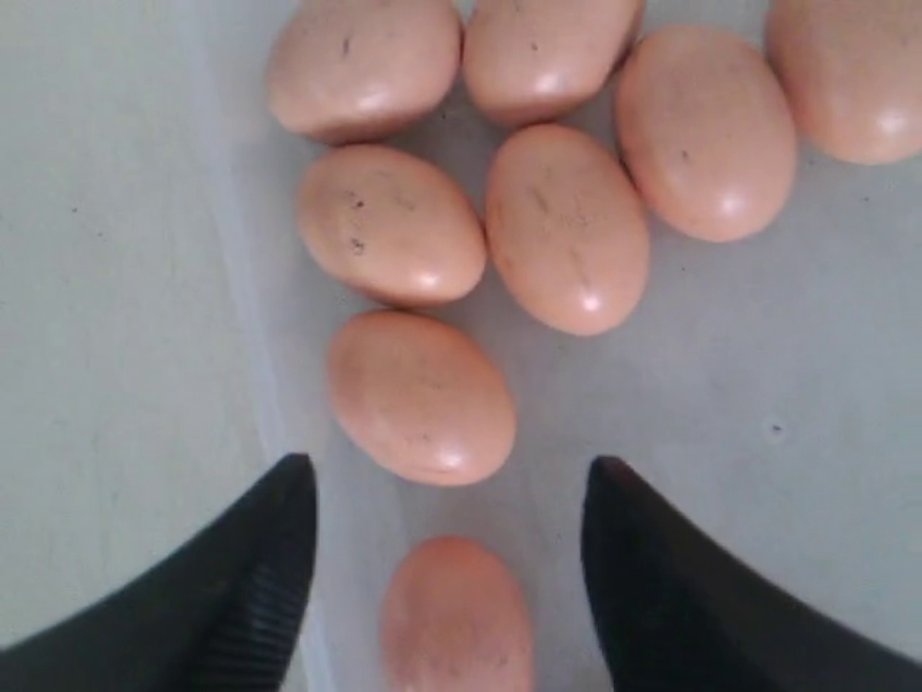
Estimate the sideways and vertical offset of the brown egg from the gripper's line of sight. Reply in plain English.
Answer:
Just 0.0 cm to the left and 6.1 cm down.
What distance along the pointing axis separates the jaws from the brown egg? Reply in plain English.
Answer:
Something like 4.2 cm.
